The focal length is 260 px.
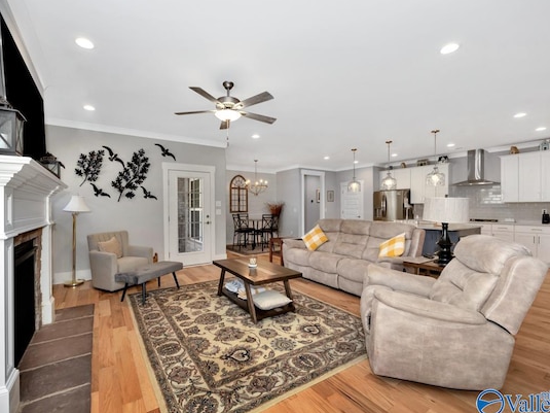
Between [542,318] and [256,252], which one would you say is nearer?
[542,318]

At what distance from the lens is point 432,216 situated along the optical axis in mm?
2837

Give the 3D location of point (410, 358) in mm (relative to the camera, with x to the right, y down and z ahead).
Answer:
(879, 1001, 1801)

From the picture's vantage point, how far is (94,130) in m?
4.10

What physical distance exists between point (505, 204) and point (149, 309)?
7582 millimetres

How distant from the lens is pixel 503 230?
19.3 ft

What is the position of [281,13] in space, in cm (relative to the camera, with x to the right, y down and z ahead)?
(3, -136, 187)

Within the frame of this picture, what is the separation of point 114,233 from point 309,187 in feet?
23.6

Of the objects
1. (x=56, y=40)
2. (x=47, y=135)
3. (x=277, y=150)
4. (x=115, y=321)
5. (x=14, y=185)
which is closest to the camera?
(x=14, y=185)

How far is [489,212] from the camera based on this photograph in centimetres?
663

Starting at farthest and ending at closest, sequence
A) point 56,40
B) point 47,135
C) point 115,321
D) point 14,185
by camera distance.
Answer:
1. point 47,135
2. point 115,321
3. point 56,40
4. point 14,185

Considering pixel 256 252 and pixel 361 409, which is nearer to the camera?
pixel 361 409

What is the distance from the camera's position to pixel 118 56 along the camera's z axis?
228 centimetres

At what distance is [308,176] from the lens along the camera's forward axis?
9863mm

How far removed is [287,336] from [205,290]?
62.9 inches

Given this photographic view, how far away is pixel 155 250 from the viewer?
4733mm

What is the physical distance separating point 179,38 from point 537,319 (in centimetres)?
451

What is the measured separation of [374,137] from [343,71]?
2899 millimetres

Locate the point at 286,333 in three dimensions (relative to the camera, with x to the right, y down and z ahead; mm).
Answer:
(92, 1203, 2505)

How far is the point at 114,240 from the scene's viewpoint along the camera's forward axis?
3.79 meters

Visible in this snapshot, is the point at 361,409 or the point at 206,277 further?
the point at 206,277

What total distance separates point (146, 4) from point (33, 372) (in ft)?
9.10

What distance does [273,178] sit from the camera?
31.9 ft
